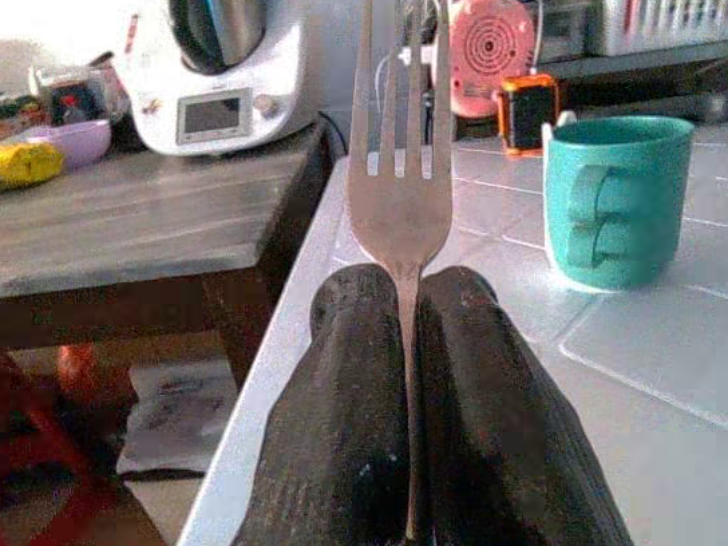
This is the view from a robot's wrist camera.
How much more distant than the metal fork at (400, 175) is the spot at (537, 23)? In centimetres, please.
56 cm
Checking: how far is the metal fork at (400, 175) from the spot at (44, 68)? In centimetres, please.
120 cm
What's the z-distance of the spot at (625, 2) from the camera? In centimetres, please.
68 cm
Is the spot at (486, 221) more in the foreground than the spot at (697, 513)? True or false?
false
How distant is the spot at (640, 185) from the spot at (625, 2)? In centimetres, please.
53 cm
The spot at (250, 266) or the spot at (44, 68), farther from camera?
the spot at (44, 68)
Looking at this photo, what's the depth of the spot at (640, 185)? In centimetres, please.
28 cm
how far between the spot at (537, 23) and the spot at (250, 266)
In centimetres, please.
48 cm
